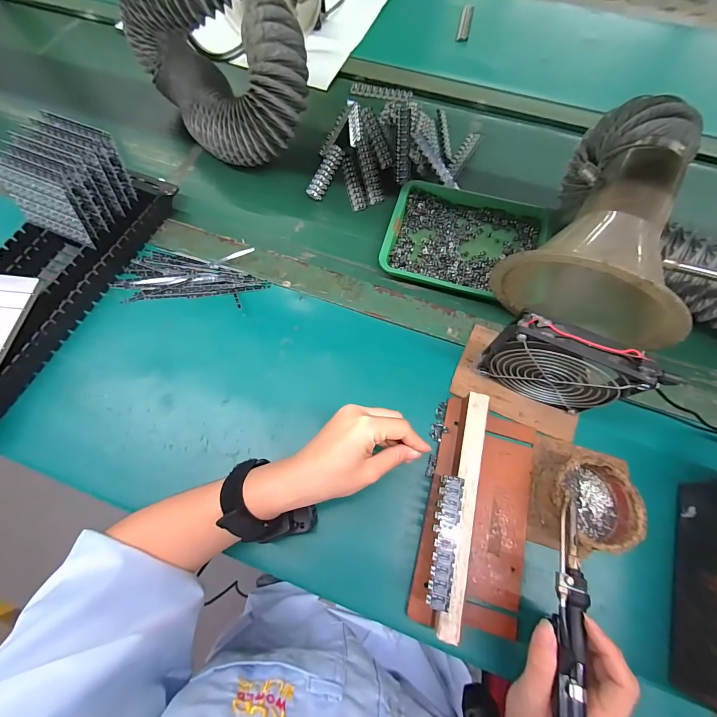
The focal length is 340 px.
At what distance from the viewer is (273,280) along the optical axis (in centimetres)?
45.8

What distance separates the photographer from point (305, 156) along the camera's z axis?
0.544m

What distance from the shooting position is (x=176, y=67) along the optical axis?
0.517 m

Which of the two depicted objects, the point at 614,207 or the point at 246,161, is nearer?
the point at 614,207

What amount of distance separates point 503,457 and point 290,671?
271mm

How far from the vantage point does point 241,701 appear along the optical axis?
214 mm

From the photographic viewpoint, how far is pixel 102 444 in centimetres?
37.2

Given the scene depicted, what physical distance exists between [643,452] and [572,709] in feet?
0.914

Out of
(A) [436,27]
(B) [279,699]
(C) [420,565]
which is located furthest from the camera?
(A) [436,27]

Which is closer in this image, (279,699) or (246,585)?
(279,699)

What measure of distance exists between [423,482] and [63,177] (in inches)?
21.24

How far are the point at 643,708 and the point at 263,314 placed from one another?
1.858 ft

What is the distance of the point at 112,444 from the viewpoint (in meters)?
0.372

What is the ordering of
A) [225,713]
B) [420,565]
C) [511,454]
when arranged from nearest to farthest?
[225,713]
[420,565]
[511,454]

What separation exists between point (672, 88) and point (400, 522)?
1786mm

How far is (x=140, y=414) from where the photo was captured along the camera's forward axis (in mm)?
389

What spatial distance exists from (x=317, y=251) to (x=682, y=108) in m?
0.420

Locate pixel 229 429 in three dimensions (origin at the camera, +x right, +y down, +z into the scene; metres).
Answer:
(-0.146, 0.080, 0.384)

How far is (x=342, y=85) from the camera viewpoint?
61.1cm

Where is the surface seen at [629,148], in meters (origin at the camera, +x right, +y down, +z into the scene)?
(0.287, -0.223, 0.361)

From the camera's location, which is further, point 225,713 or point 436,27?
point 436,27

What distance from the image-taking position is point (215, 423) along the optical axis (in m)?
0.388

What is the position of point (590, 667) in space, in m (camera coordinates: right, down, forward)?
(0.183, 0.244, 0.268)
